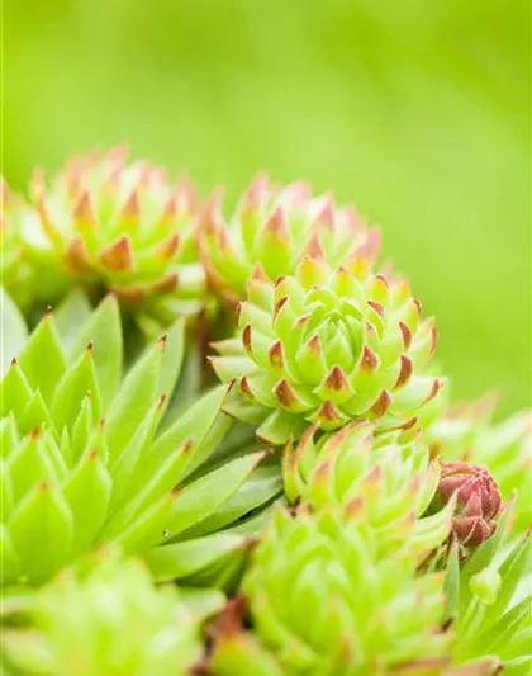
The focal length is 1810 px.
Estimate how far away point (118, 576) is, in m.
0.209
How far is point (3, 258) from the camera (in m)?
0.285
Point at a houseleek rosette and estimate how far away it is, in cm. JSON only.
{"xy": [335, 606], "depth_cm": 21.2}
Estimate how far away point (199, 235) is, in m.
0.292
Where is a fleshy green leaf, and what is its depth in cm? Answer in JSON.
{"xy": [133, 400], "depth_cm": 25.6}
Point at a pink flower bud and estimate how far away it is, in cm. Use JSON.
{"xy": [470, 501], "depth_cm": 23.9}
